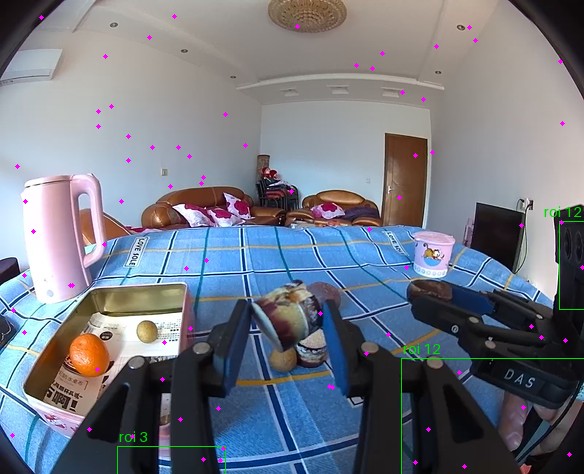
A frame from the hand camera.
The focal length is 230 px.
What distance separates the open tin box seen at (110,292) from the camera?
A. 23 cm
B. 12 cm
A.
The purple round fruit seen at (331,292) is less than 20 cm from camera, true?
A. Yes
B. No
B.
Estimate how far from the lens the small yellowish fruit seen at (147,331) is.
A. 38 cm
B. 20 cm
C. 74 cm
B.
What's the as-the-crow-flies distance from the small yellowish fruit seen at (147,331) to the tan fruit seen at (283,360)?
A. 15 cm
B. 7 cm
A.
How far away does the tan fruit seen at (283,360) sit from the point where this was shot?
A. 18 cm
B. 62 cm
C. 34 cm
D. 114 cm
A.
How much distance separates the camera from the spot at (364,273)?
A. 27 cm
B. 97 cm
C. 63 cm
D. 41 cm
D.
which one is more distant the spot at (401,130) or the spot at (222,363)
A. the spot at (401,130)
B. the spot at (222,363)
A.
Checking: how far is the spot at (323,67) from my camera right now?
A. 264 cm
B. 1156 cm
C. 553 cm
A.
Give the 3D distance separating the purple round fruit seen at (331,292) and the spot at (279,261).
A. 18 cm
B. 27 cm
A.
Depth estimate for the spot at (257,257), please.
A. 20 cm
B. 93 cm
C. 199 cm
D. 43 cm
D.
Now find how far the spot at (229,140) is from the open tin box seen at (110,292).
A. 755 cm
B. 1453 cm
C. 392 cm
C.
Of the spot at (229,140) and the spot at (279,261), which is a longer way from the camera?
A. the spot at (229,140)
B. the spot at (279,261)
A.
